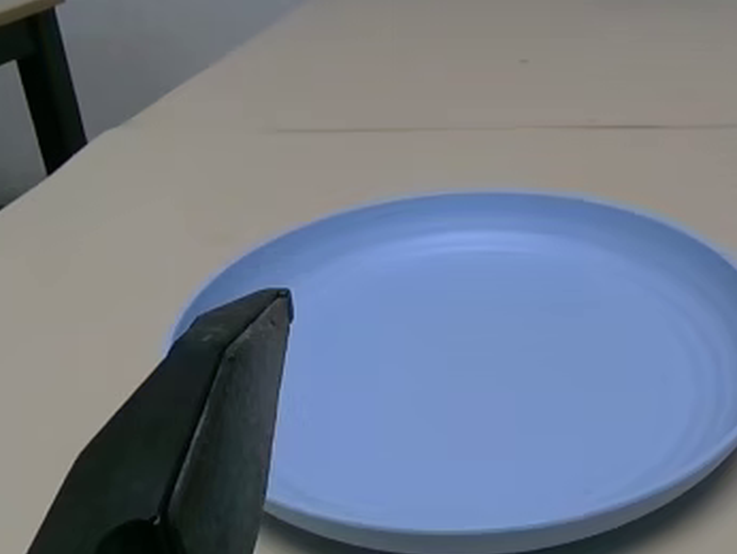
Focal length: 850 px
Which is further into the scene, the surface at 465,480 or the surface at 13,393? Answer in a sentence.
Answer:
The surface at 13,393 is further away.
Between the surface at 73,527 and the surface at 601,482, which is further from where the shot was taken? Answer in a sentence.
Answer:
The farther one is the surface at 601,482.
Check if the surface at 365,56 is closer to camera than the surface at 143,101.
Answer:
yes
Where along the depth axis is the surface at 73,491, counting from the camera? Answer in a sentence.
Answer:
Its depth is about 8.1 centimetres.
